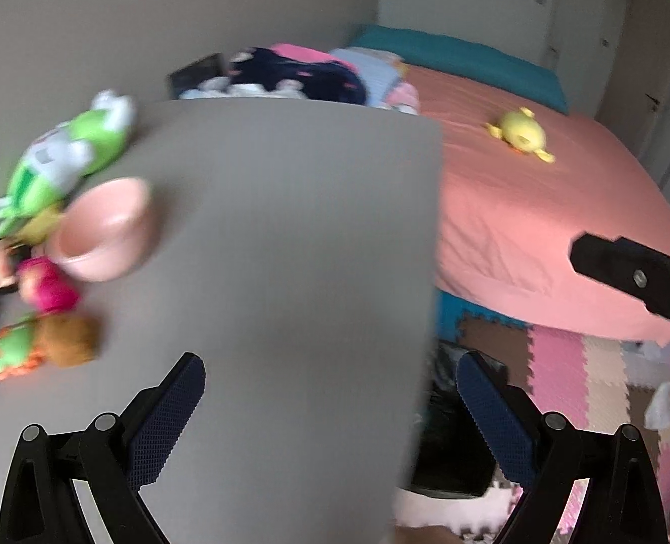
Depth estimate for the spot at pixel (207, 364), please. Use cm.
16.8 cm.

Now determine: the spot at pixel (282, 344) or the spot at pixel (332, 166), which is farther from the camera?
The spot at pixel (332, 166).

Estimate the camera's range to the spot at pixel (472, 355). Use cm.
9.9 cm.

